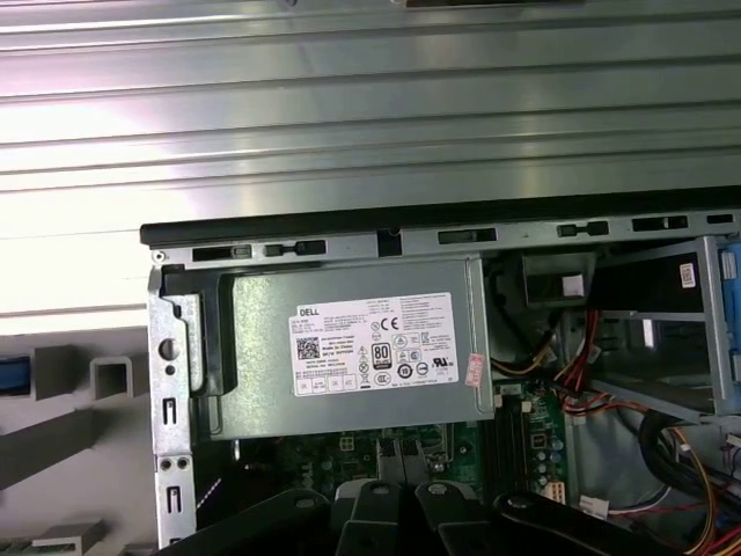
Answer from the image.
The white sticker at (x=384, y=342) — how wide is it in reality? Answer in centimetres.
approx. 4.3cm
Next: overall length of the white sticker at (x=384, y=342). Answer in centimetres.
approx. 7.7cm
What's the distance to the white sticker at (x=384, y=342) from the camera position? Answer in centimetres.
approx. 21.6cm
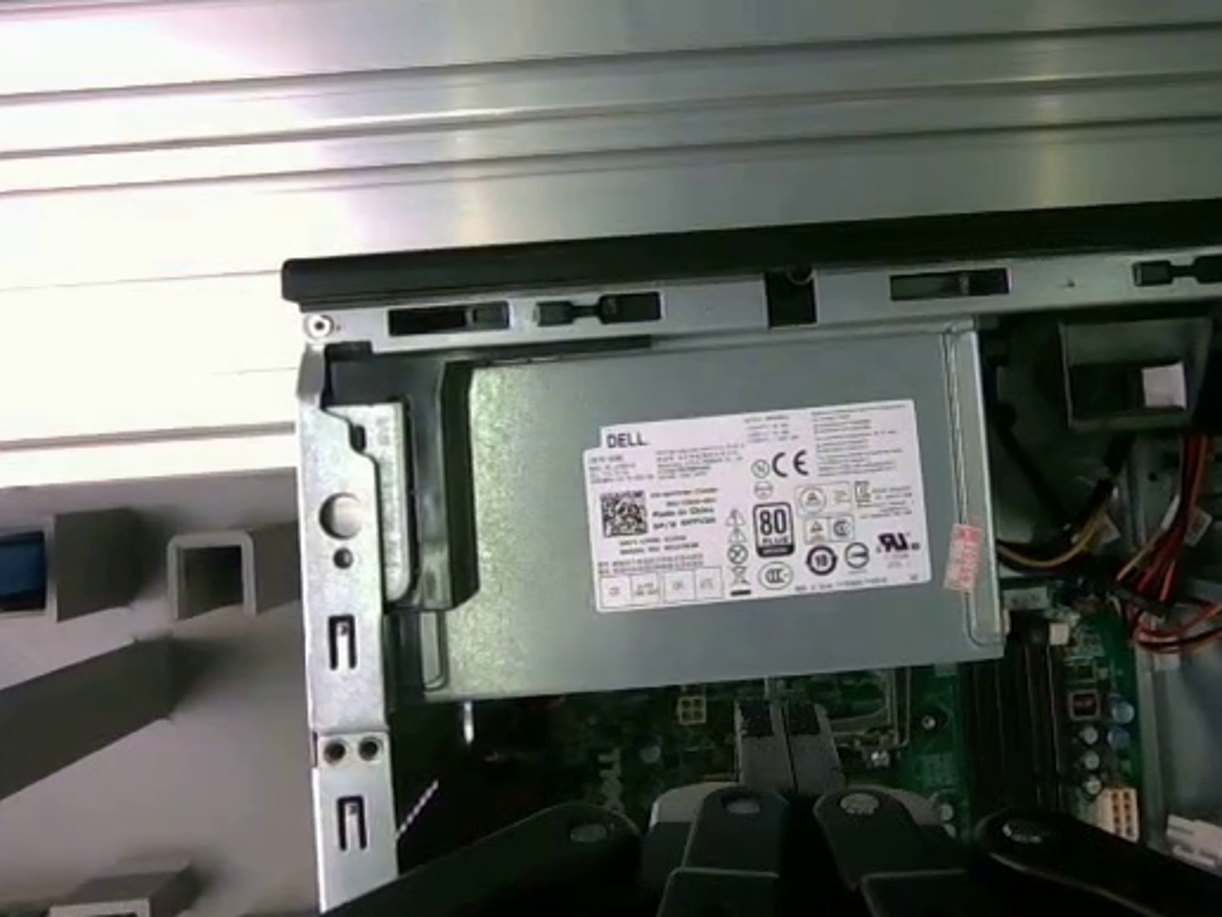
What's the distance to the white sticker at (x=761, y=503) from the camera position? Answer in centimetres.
approx. 21.6cm
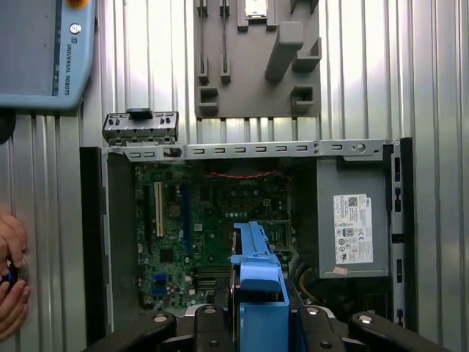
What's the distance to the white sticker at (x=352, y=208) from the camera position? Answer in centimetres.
approx. 32.5cm
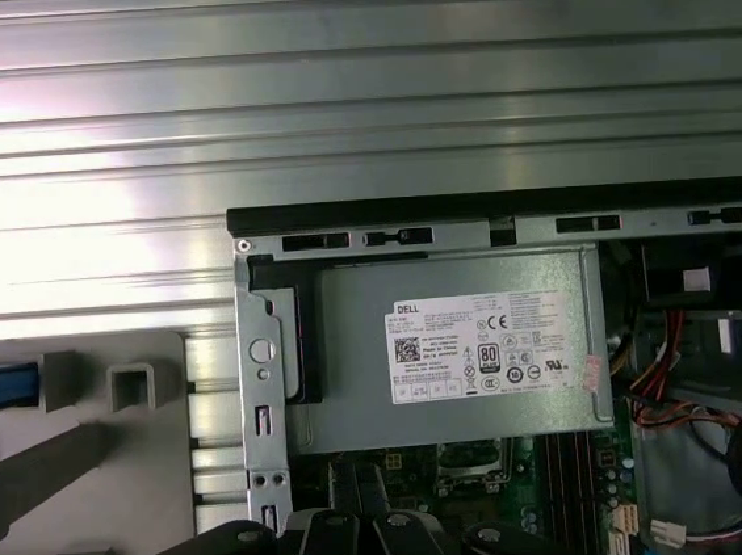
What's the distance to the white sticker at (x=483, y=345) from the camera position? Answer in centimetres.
approx. 21.8cm
